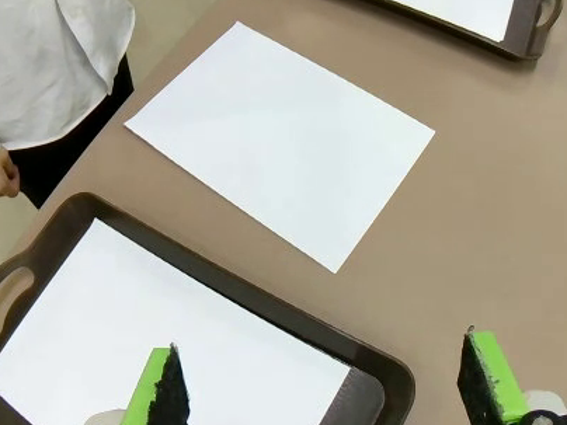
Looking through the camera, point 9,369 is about 43.4 cm away.
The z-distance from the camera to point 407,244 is 50.7 cm.
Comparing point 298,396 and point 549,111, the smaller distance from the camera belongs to point 298,396.
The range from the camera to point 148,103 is 57.9 cm.
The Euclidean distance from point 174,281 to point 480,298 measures 30.5 cm.
